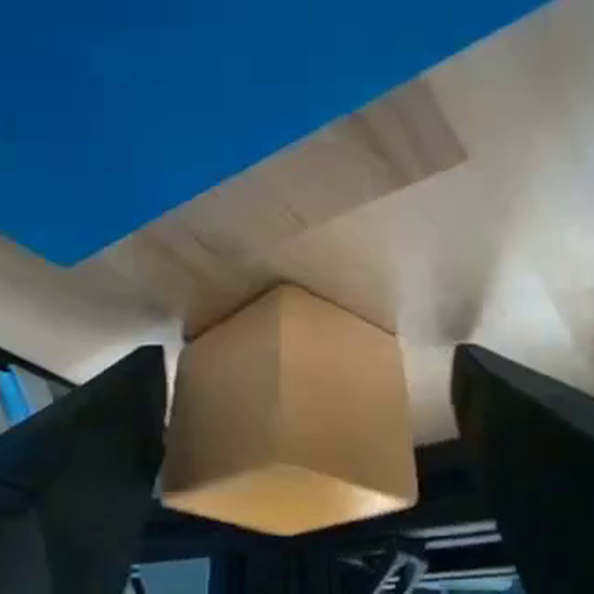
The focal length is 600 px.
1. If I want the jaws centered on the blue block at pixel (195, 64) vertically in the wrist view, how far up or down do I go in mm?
54 millimeters up
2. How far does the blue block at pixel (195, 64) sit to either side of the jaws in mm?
16 millimeters left
